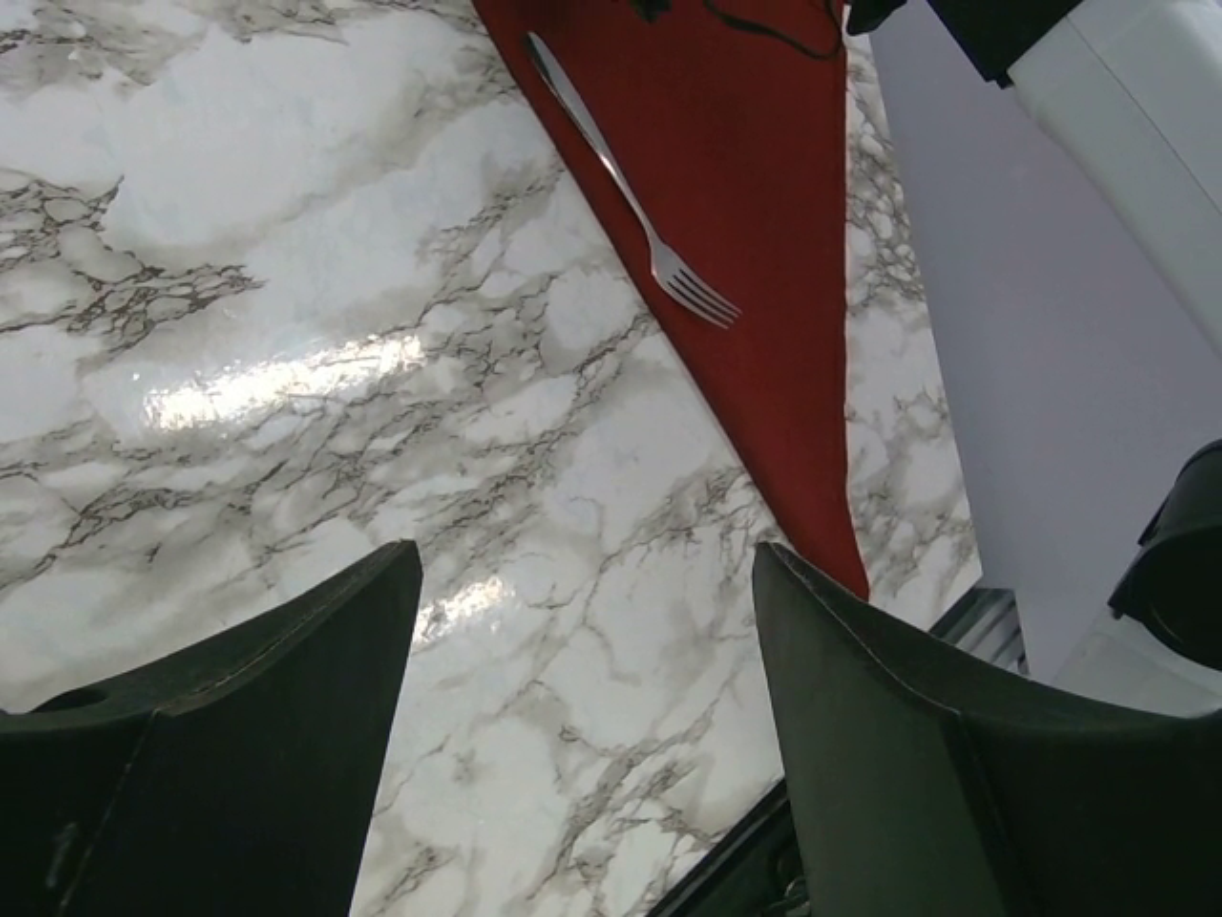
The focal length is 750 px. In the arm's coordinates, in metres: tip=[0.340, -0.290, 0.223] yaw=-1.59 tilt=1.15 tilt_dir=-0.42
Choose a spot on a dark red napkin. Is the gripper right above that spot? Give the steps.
Dark red napkin: pixel (722, 123)
Where the gripper would land: (275, 560)
Gap right in the image: about 0.264 m
Gap up in the image: about 0.287 m
Image right, in the arm's axes = (cos(yaw), sin(yaw)) = (cos(-1.59), sin(-1.59)) = (-0.019, -1.000)
Image up, in the arm's axes = (-sin(yaw), cos(yaw)) = (1.000, -0.019)
Move = gap right * image right + gap up * image up = 0.264 * (-0.019, -1.000) + 0.287 * (1.000, -0.019) = (0.282, -0.269) m
Goal = tip + move = (0.340, -0.290) + (0.282, -0.269) = (0.622, -0.559) m
Length of the move = sqrt(0.282^2 + (-0.269)^2) = 0.390 m
Lined up (within 0.02 m)? 0.390 >= 0.02, so no
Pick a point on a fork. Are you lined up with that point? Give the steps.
Fork: pixel (676, 277)
Where the gripper would land: (275, 560)
Gap right in the image: about 0.221 m
Gap up in the image: about 0.170 m
Image right, in the arm's axes = (cos(yaw), sin(yaw)) = (cos(-1.59), sin(-1.59)) = (-0.019, -1.000)
Image up, in the arm's axes = (-sin(yaw), cos(yaw)) = (1.000, -0.019)
Move = gap right * image right + gap up * image up = 0.221 * (-0.019, -1.000) + 0.170 * (1.000, -0.019) = (0.166, -0.224) m
Goal = tip + move = (0.340, -0.290) + (0.166, -0.224) = (0.506, -0.514) m
Length of the move = sqrt(0.166^2 + (-0.224)^2) = 0.279 m
Lined up (within 0.02 m)? 0.279 >= 0.02, so no
